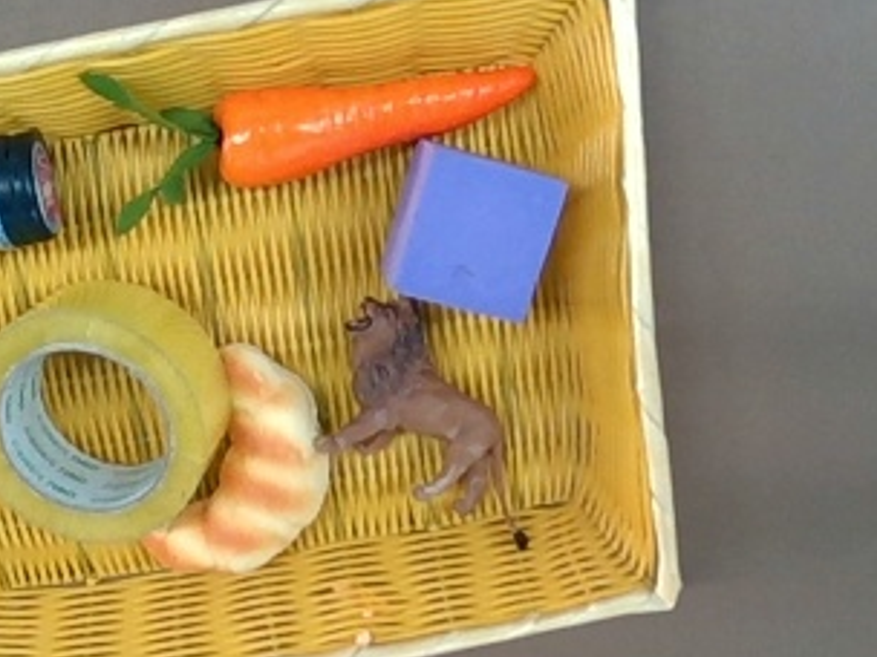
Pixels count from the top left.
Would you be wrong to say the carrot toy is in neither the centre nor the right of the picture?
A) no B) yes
A) no
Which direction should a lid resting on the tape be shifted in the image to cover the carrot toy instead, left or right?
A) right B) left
A) right
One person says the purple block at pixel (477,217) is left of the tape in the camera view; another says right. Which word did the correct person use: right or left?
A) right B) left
A) right
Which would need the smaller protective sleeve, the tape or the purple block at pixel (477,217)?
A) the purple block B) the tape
A) the purple block
